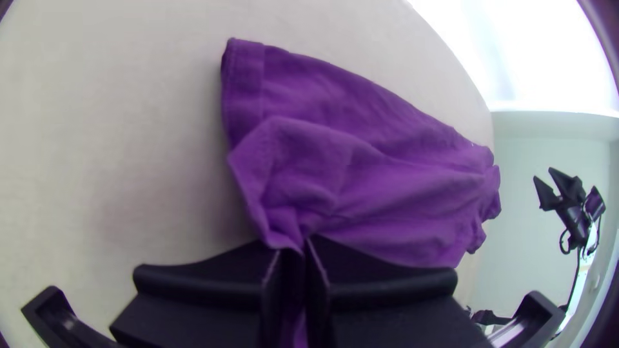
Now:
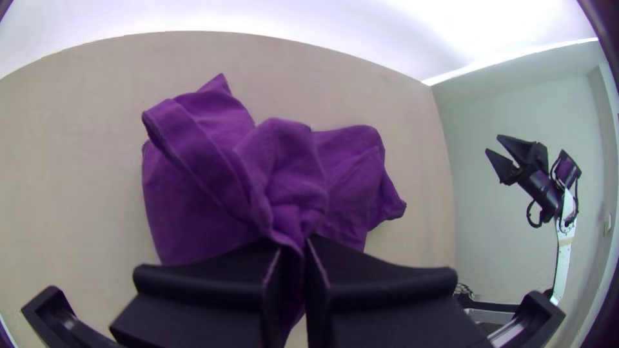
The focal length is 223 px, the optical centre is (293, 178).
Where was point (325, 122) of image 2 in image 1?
[459, 123]
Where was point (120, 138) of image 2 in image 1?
[303, 39]
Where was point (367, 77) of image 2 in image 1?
[472, 90]
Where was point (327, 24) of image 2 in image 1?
[456, 30]
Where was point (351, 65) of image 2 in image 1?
[466, 75]
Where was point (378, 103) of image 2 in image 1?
[477, 118]
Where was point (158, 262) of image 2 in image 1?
hidden
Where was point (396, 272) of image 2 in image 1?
on the gripper
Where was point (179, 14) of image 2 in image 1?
out of view
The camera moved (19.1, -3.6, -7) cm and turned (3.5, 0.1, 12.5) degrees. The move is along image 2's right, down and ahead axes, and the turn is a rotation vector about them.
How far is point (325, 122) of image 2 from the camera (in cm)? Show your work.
Same point in image 1: (459, 123)
Lens distortion: too large to triangulate
Depth by eye ≈ 35.6 cm
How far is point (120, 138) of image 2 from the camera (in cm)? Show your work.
Same point in image 1: (303, 39)
Lens distortion: too large to triangulate
Depth by eye ≈ 20.0 cm
